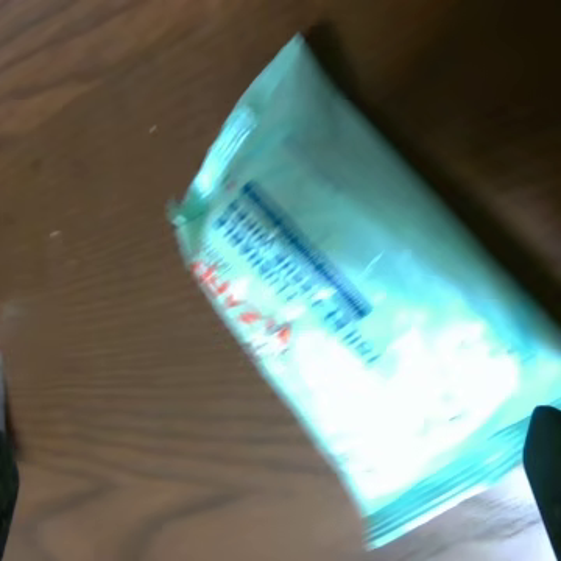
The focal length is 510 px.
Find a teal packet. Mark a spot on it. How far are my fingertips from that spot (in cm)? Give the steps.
Where the fingertips would meet: pixel (256, 464), depth ≈ 9.5 cm
Teal packet: pixel (412, 356), depth ≈ 12.9 cm
Forward = object depth − fingertip depth = 12.9 − 9.5 = 3.4 cm
Right of the fingertips ≈ 4.0 cm
Down from the fingertips ≈ -1.5 cm
Straight-line distance = √(forward² + right² + down²) = √(3.4² + 4.0² + (-1.5)²) = 5.5 cm
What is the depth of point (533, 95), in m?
0.125
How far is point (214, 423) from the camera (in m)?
0.204
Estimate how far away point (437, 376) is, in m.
0.128
